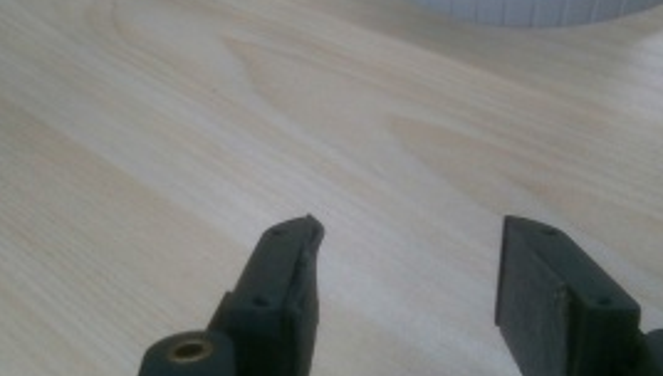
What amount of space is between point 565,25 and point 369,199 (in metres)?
0.097

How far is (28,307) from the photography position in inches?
6.96

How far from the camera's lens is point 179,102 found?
213mm

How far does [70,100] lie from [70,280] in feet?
0.279

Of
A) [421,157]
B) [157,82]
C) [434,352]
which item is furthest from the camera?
[157,82]

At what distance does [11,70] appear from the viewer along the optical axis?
0.247 metres

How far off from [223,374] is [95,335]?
0.399 feet

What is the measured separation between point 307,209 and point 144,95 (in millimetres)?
91

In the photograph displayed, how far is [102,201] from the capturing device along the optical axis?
19.4 cm

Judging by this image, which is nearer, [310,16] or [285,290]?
[285,290]

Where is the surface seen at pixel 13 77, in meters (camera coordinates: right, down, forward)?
(-0.138, -0.048, 0.244)

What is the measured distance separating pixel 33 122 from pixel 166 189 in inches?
3.03

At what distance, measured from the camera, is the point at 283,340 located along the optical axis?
2.78 inches

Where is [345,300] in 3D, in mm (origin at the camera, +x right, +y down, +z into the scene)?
(4, 33, 154)

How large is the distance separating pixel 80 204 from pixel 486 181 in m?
0.141

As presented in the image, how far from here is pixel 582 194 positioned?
0.156m

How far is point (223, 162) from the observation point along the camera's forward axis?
0.192m

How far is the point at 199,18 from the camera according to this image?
9.34 inches

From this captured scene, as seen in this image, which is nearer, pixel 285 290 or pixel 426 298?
pixel 285 290

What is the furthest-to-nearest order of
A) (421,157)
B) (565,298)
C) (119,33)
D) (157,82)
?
1. (119,33)
2. (157,82)
3. (421,157)
4. (565,298)

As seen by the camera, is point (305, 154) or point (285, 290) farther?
point (305, 154)

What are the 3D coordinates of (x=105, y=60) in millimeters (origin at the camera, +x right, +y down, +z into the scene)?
(-96, -54, 237)

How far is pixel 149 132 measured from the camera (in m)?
0.208
